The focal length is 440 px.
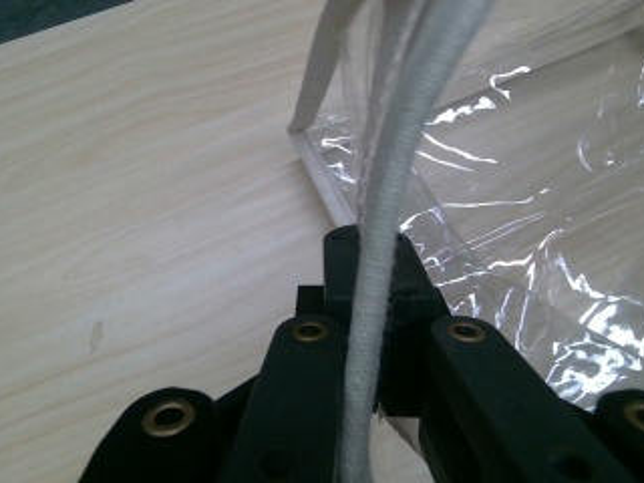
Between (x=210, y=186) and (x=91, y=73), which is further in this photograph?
(x=91, y=73)

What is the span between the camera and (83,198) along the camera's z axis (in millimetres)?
253

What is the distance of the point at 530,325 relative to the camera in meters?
0.218

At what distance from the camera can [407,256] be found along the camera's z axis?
11.1 cm

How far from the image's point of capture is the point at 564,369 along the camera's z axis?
210 mm

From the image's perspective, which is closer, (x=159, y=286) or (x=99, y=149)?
(x=159, y=286)

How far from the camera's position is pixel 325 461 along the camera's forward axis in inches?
1.95

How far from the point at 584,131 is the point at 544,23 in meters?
0.088

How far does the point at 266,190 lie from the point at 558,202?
165 mm

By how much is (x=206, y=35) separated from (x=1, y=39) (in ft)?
3.998

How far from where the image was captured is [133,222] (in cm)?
24.6

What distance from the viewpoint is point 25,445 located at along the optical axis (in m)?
0.207

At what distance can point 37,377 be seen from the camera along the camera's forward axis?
0.218 m

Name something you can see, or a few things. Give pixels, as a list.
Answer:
- white cord handle (383, 190)

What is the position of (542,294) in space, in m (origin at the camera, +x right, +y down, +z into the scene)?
(0.114, 0.028, 0.224)

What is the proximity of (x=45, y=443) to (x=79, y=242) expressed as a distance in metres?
0.102

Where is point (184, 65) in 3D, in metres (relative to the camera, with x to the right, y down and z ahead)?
(-0.090, -0.115, 0.285)

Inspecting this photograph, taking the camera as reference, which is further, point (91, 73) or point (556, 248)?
point (91, 73)
